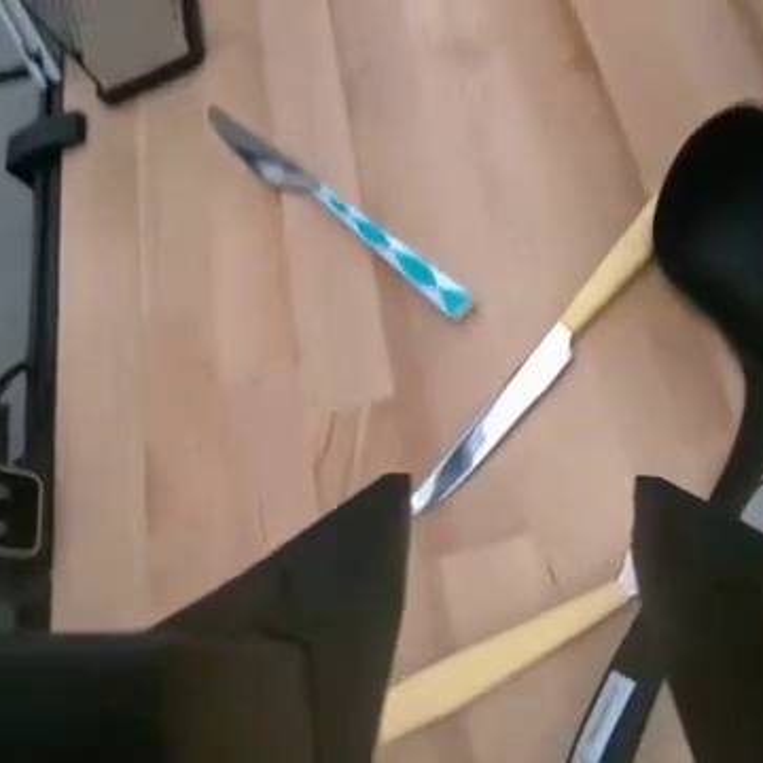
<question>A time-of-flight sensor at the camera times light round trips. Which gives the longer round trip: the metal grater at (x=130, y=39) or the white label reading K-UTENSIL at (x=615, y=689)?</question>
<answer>the metal grater</answer>
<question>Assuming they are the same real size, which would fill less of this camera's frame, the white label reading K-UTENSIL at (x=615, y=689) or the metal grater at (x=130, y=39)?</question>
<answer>the metal grater</answer>
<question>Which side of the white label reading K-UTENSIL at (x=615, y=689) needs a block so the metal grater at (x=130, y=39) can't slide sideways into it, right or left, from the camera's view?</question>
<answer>left</answer>
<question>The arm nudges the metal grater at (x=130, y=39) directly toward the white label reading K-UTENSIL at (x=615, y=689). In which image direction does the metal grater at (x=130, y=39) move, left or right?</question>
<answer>right</answer>
